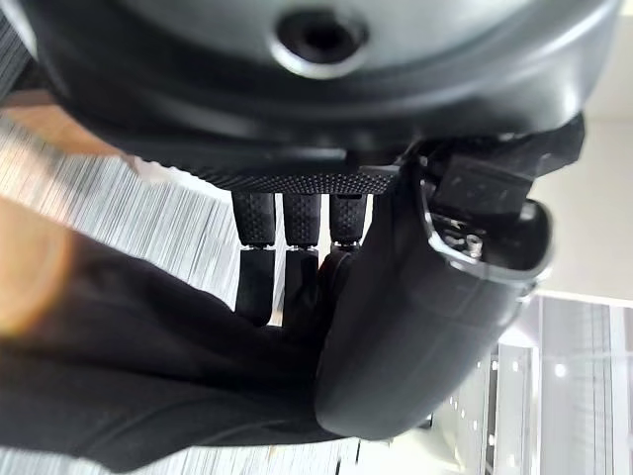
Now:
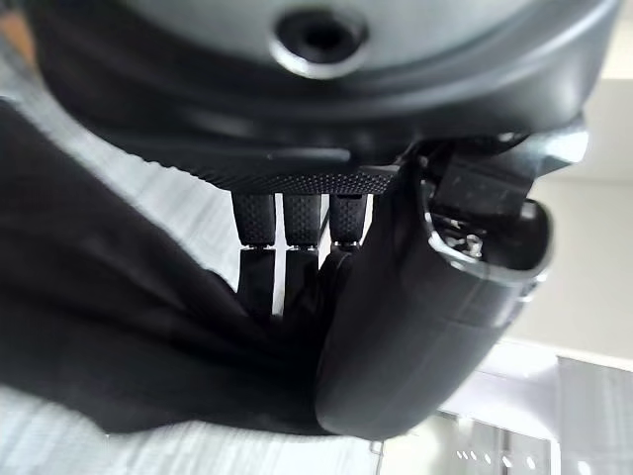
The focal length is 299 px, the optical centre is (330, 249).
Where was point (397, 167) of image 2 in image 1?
on the gripper
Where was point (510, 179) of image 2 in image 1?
on the gripper
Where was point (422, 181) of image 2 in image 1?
on the gripper
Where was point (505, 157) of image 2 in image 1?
on the gripper
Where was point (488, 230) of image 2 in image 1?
on the gripper
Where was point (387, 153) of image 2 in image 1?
on the gripper
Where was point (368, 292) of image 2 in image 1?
on the gripper
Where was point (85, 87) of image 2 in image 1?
on the gripper
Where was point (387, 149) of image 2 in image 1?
on the gripper
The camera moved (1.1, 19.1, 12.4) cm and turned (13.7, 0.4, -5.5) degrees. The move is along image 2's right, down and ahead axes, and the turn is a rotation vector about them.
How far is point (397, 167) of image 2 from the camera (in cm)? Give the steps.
Same point in image 1: it moves with the camera, so can't triangulate
Depth ~ 7.6 cm
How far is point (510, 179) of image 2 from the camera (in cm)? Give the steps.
Same point in image 1: it moves with the camera, so can't triangulate
Depth ~ 6.5 cm
